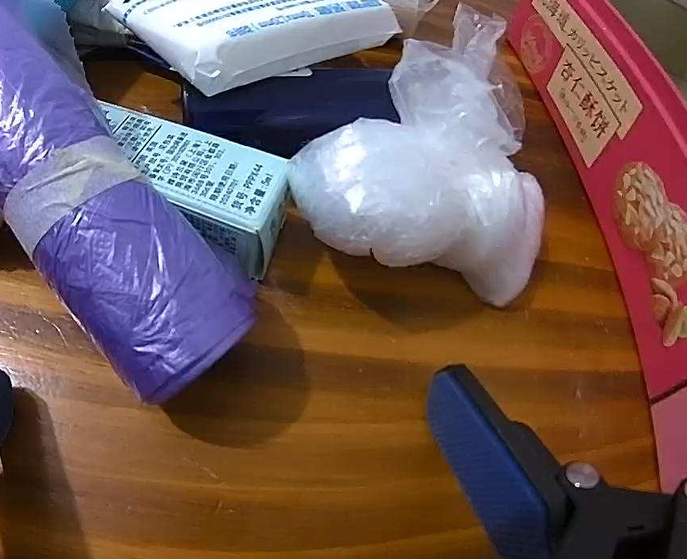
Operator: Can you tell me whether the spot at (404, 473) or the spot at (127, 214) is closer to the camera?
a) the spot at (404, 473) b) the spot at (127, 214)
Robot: b) the spot at (127, 214)
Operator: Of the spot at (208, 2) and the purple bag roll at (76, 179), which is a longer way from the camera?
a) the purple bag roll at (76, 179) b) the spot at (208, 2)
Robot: b) the spot at (208, 2)
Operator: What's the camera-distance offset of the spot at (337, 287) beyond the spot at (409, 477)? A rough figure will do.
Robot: 21mm
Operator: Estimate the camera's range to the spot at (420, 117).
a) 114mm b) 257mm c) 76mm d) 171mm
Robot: a) 114mm
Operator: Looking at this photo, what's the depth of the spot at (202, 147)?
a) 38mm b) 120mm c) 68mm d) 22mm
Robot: b) 120mm
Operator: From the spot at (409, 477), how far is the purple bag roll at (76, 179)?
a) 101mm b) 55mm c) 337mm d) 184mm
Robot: a) 101mm
